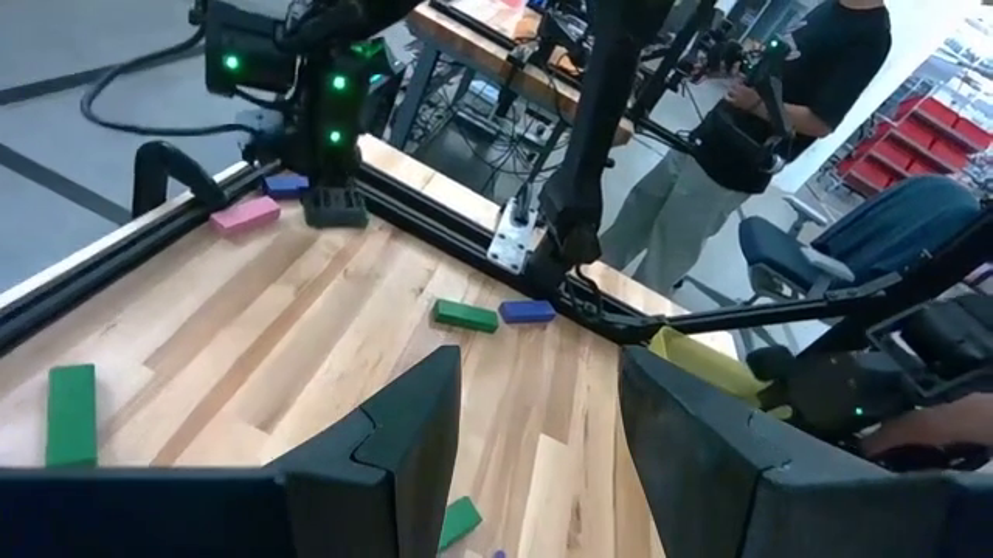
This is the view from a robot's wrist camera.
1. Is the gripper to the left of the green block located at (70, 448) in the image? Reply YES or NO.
NO.
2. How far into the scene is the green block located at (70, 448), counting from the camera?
Roughly 32cm.
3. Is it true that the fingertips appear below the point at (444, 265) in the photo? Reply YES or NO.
YES.
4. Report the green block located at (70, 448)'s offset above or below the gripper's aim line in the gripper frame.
Down by 15cm.
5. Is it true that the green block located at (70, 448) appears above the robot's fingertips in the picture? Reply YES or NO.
NO.
